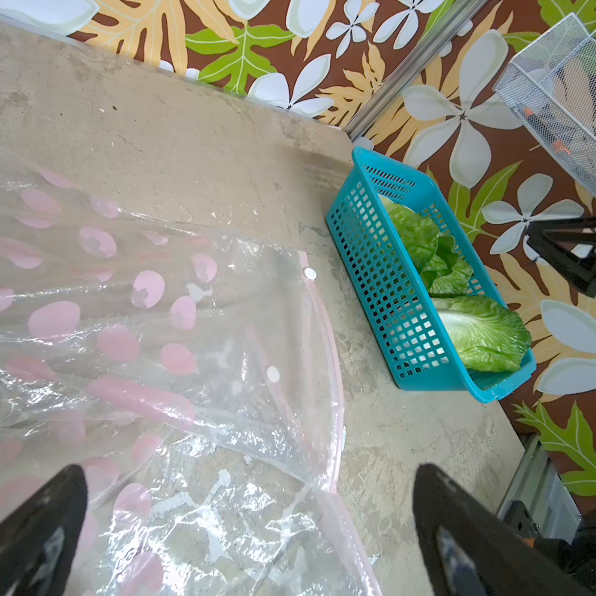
Question: How far must the fingertips go to be at the bag near (89, 321) in cm? Leave out the unit.
Answer: 22.4

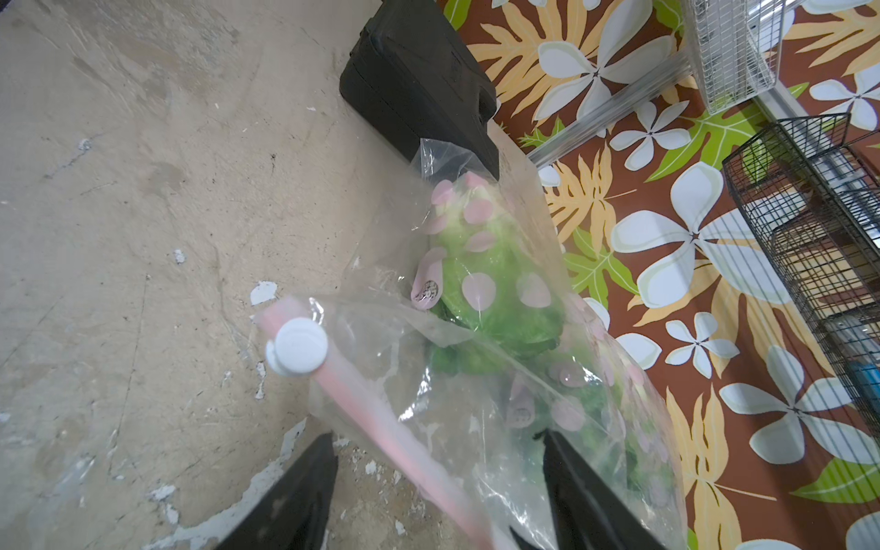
Question: How far must the fingertips go to be at the black case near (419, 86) in cm? Leave out the unit.
Answer: 29.0

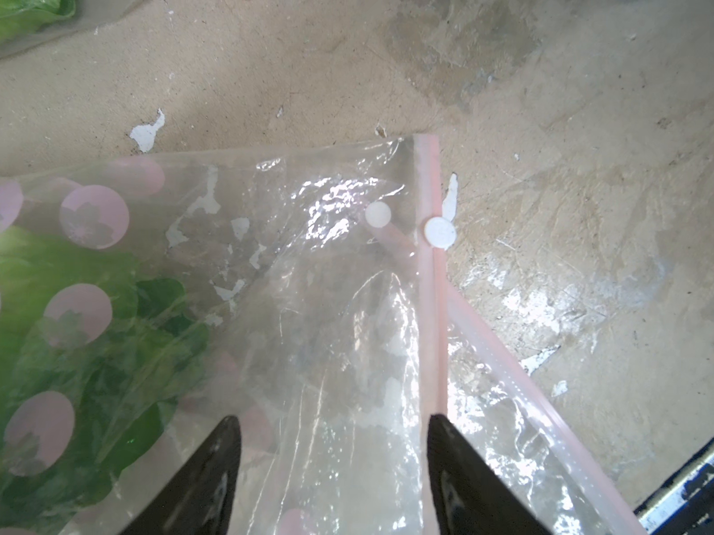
Question: How far must the fingertips go to be at the chinese cabbage near (25, 334) in cm? Leave out the unit.
Answer: 12.9

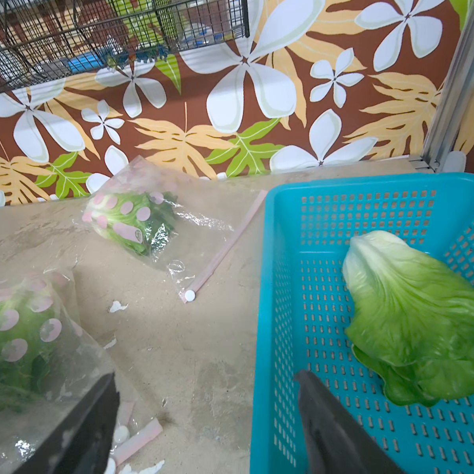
Question: How far must the fingertips go to be at the blue basket near (277, 266) in cm? Leave out the unit.
Answer: 23.5

